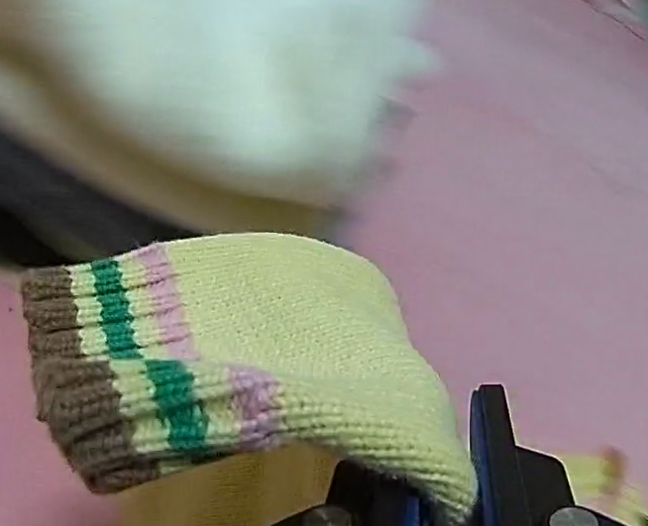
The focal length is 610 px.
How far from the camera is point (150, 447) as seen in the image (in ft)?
0.263

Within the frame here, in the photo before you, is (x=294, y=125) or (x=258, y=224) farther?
(x=258, y=224)

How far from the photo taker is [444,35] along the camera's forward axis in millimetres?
715

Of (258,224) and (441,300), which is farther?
(441,300)

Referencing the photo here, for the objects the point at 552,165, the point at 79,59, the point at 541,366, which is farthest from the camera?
the point at 552,165

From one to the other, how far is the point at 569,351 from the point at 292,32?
0.302 meters

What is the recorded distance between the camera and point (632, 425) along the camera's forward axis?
1.280 feet

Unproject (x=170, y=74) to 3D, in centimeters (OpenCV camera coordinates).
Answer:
(-6.0, -7.0, 21.8)

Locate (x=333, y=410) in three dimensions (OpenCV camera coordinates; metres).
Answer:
(0.001, 0.020, 0.082)

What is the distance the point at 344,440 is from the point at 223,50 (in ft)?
0.625

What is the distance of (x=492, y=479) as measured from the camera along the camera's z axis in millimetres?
85

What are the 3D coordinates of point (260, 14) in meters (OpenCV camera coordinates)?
(-0.033, -0.114, 0.268)

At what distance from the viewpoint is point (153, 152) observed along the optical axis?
0.231 m

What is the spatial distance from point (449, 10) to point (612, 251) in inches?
17.13

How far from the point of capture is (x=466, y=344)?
379 mm

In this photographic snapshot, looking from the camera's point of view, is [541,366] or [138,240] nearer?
[138,240]

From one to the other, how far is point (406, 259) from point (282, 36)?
197 millimetres

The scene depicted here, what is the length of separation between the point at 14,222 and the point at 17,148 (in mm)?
49

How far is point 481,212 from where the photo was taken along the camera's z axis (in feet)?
1.593

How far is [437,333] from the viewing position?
0.375 meters

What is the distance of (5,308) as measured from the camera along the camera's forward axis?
0.267m

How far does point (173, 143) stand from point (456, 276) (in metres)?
0.253

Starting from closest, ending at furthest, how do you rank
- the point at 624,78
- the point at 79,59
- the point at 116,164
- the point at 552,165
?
the point at 79,59, the point at 116,164, the point at 552,165, the point at 624,78
